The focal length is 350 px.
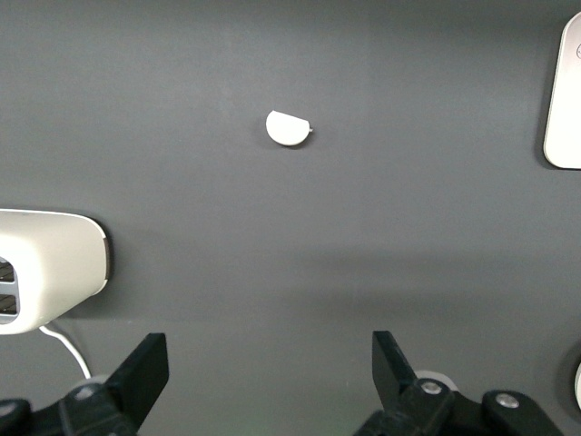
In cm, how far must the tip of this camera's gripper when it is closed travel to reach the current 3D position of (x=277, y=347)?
46.7

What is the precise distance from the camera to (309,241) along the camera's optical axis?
1.870ft

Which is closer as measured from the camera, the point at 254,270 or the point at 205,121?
the point at 205,121

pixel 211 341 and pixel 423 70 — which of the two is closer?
pixel 423 70

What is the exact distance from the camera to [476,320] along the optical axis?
0.59m

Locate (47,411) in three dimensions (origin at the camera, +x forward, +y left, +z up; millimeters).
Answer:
(105, 74, -57)

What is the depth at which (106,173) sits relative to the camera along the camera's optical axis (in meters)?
0.56

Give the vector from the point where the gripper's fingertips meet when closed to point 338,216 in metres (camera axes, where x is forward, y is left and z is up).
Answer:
(0.398, -0.082, 0.071)

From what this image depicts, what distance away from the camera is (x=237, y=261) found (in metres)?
0.58

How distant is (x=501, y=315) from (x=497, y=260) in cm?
9.8

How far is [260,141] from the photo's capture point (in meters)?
0.54

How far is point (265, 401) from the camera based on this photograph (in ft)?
2.05

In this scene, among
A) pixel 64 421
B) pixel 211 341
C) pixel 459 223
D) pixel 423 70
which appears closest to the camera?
pixel 64 421

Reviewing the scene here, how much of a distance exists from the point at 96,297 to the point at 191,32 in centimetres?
45.5

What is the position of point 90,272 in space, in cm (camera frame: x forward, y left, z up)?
(52.2, 30.3, -7.6)

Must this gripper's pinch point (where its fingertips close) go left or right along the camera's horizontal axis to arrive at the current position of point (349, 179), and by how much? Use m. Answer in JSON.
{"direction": "right", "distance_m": 0.097}

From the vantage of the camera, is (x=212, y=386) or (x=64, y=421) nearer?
(x=64, y=421)

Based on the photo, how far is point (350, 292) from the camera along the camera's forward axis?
0.58 meters

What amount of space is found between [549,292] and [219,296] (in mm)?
549

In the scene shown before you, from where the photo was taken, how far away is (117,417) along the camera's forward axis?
9.1cm

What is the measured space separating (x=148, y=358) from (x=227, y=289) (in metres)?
0.46

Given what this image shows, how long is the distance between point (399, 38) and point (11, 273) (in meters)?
0.61

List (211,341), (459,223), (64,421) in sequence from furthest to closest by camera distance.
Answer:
1. (211,341)
2. (459,223)
3. (64,421)

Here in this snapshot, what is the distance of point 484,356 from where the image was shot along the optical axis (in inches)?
23.60

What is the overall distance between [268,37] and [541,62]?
405mm

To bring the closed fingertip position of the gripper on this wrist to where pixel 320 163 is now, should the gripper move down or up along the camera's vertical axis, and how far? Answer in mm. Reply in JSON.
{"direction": "up", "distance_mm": 152}

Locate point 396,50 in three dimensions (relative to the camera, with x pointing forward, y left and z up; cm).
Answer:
(51.6, -15.2, 25.3)
